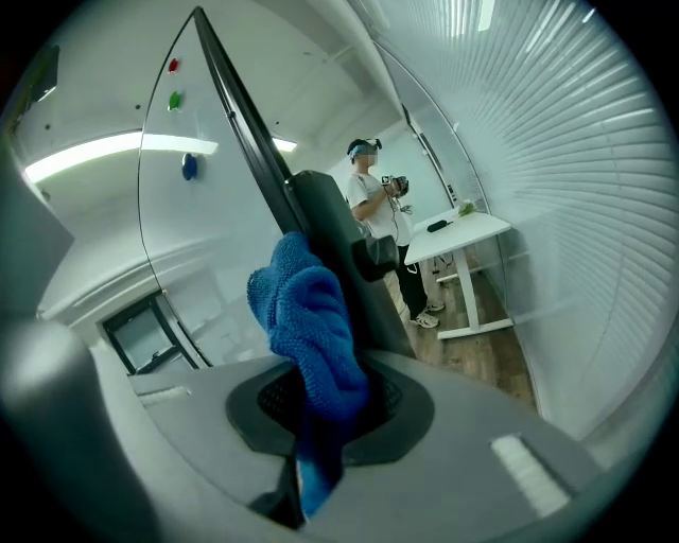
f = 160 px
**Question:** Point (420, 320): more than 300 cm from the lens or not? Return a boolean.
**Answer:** false

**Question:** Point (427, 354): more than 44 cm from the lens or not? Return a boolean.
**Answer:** true

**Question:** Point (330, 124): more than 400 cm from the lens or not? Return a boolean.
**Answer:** false

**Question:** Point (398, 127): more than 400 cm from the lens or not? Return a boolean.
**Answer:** false

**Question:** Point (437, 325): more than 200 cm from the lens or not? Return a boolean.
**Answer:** false

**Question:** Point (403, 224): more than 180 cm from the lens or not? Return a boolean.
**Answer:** false

